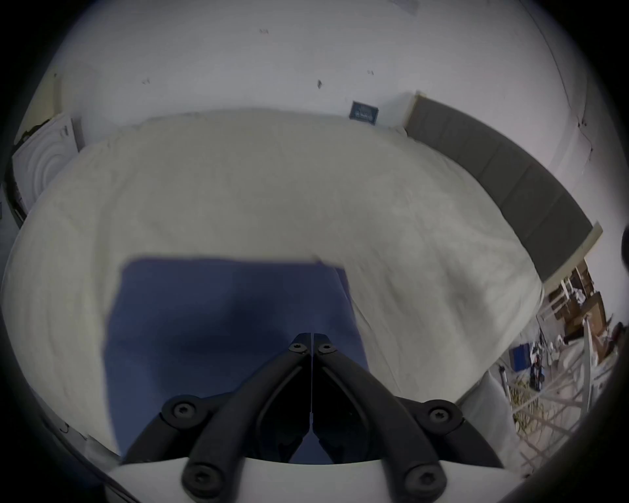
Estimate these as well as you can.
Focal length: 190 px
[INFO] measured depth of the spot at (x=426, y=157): 62.0 cm
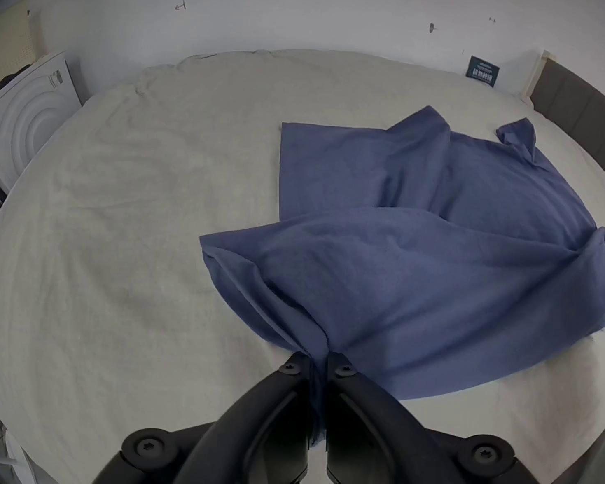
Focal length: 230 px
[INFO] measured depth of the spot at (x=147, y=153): 27.6 cm
